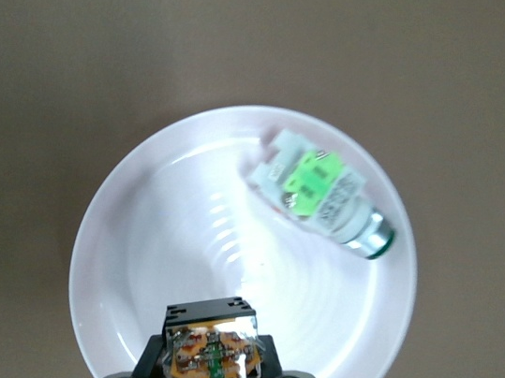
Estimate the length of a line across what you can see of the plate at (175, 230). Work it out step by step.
Actual size ≈ 18.5 cm
Opposite edges: (77, 237), (415, 256)
Apparent size = √((415 - 77)² + (256 - 237)²) = 339 px
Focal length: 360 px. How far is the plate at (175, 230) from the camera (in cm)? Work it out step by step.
Distance from the camera = focal length · actual size / apparent size = 360 · 18.5 / 339 = 19.6 cm
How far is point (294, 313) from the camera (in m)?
0.209
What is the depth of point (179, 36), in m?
0.189
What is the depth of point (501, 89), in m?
0.230
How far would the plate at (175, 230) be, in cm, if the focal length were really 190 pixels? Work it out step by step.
Distance from the camera = focal length · actual size / apparent size = 190 · 18.5 / 339 = 10.4 cm
